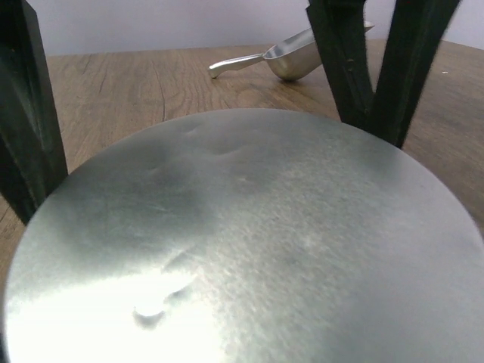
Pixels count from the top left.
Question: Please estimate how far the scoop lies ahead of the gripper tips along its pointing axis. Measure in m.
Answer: Ignoring sideways offset, the scoop is ahead of the fingertips along the gripper's axis by 0.265 m.

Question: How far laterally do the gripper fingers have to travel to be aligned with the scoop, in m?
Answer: Measured left/right from the fingertips, the scoop sits 0.050 m to the right.

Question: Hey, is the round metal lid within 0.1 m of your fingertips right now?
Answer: yep

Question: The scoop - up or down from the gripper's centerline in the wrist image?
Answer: Judging by the wrist camera, the tool tip reaches alignment with the scoop by moving up.

